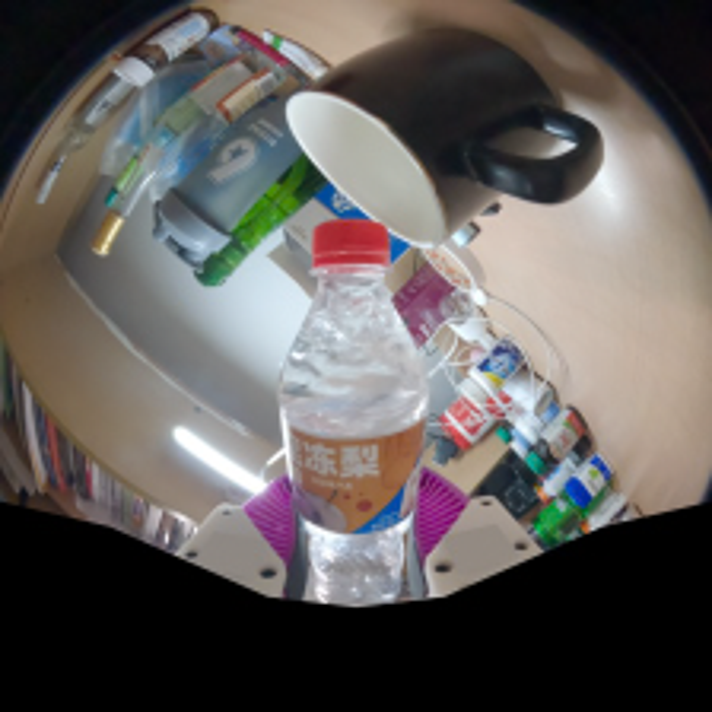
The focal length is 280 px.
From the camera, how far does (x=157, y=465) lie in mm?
270

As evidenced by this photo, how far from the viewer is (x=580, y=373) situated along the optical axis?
247mm

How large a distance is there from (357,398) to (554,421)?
1.358 ft

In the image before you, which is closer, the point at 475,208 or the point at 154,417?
the point at 475,208

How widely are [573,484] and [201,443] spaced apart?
63.8 cm

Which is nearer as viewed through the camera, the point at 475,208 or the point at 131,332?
the point at 475,208

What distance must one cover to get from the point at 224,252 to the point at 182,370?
396 millimetres

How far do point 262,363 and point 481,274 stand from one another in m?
0.490

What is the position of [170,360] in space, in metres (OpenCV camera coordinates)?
(-0.450, 0.015, 0.555)

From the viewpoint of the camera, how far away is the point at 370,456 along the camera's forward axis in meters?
0.083

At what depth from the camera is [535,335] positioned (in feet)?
0.965

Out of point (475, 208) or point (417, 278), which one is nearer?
point (475, 208)

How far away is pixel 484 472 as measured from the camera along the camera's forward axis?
0.516 meters

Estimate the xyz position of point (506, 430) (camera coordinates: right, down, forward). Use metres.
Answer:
(0.314, 0.161, 0.509)

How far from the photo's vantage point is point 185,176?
18.7cm

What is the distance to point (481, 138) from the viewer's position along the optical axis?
5.9 centimetres

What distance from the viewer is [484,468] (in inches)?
20.49
